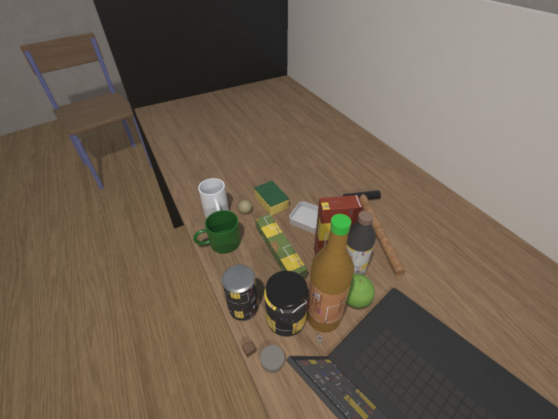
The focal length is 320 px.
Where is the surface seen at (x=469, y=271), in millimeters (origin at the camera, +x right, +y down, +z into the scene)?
(468, 152, 774)

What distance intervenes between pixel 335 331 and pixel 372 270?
0.621 feet

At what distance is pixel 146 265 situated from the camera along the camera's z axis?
1758mm

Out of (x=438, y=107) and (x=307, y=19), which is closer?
(x=438, y=107)

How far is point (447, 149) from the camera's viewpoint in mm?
959

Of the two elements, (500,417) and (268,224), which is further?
(268,224)

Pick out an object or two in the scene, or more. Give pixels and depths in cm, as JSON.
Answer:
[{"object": "jar", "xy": [286, 302], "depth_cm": 58.2}, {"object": "sponge", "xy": [271, 197], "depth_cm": 91.3}, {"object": "mug", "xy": [213, 199], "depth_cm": 84.7}, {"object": "tray", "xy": [305, 216], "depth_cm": 91.0}]

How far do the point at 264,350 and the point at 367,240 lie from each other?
1.000 feet

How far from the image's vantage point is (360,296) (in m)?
0.663

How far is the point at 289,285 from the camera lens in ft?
1.992

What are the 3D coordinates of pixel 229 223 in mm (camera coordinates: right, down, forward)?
(-135, 37, 855)

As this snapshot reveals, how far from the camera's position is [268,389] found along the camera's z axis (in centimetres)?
59.0

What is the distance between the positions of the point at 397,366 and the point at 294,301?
0.785 feet

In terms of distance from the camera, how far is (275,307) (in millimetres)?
592

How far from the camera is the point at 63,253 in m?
1.820

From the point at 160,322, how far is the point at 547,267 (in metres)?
1.488

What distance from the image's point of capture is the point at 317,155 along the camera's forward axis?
1.136 meters

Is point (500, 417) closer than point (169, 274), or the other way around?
point (500, 417)
